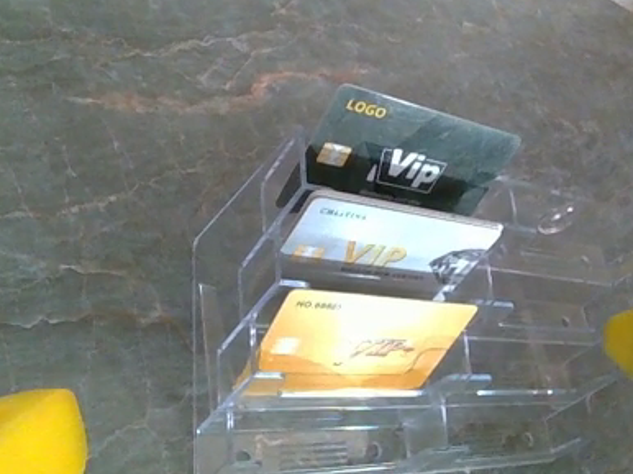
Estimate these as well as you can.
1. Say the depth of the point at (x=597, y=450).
36.6 cm
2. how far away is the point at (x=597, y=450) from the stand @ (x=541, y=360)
5.9 cm
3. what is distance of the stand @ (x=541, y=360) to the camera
37.2 cm
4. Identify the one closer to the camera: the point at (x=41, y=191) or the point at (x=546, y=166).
the point at (x=41, y=191)
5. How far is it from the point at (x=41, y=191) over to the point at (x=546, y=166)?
34.3 cm
